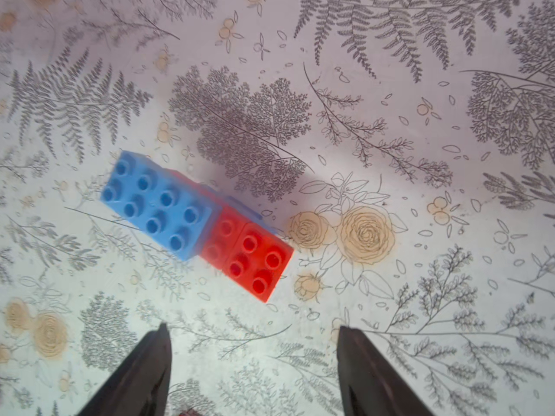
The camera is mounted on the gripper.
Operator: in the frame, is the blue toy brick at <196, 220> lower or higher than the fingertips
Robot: Higher
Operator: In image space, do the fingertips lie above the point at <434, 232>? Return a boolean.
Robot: False
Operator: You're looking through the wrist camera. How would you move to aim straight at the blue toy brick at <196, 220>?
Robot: Left 1.3 inches and up 0.2 inches
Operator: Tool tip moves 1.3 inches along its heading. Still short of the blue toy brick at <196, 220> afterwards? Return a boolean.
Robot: True
